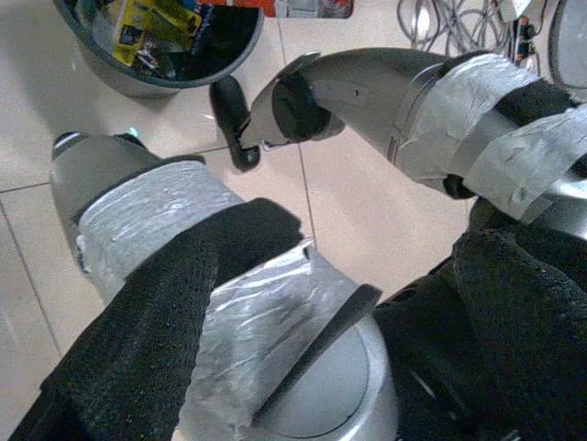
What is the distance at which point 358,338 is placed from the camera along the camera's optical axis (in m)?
0.130

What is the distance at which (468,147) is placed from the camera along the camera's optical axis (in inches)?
8.99

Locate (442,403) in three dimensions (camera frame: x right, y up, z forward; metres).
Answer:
(0.061, -0.077, 0.153)

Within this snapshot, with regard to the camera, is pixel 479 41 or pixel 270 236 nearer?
pixel 270 236

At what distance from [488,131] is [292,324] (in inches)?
6.78

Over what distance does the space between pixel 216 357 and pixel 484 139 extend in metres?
0.195

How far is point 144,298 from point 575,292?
85mm

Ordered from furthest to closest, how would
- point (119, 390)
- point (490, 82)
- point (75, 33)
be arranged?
point (75, 33) → point (490, 82) → point (119, 390)

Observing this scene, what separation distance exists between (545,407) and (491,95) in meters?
0.201

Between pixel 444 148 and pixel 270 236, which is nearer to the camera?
pixel 270 236

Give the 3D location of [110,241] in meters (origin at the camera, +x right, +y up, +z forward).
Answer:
(-0.079, -0.009, 0.153)

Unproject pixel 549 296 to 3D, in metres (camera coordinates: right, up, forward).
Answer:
(0.050, -0.015, 0.072)

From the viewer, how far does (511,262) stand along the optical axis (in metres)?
0.084

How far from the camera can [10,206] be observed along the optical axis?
0.560 metres

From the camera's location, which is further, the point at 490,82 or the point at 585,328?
the point at 490,82

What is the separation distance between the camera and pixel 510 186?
0.207 metres

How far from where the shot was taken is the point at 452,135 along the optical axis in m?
0.236

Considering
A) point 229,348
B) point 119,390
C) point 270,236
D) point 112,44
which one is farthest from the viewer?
point 112,44

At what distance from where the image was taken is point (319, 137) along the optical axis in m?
0.428

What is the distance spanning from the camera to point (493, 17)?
3.279 ft

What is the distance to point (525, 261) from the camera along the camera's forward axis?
0.271ft

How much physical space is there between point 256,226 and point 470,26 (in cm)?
108.0

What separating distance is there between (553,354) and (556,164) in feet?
0.528
